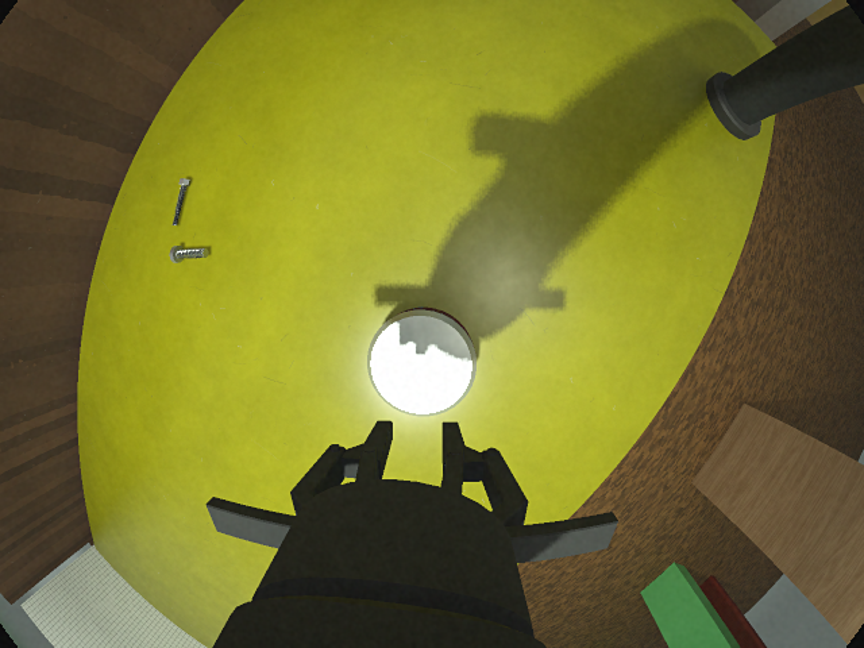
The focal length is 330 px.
Question: Is the bolt at (180, 254) right of the gripper or left of it? Return JSON.
Answer: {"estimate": "left"}

Question: tool tip to the can, distance please
In centimetres, please. No need to be exact. Return JSON.
Answer: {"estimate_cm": 9}

Question: In the approach direction, what's the distance between the fingertips and the bolt at (180, 254)? In centimetres, please. No need to be exact. Return JSON.
Answer: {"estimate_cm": 12}

